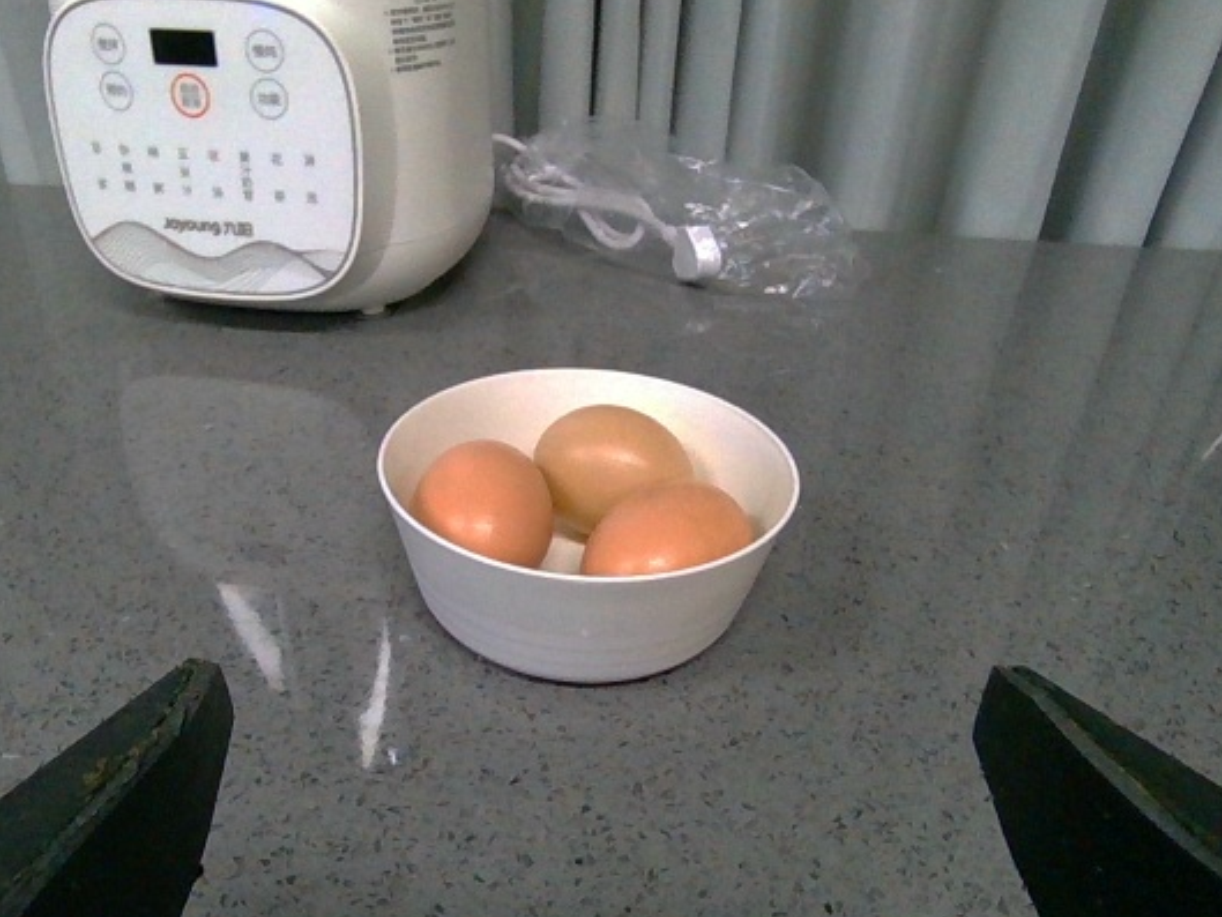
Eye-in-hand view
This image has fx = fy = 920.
Confirm or deny: the white bowl is wider than 0.072m. Yes or no?

Yes

what depth is the white bowl at
No need to be exact.

0.23m

Could you work out the distance between the egg @ column 481, row 495 and the white bowl @ column 548, row 622? No need to be exact.

0.05m

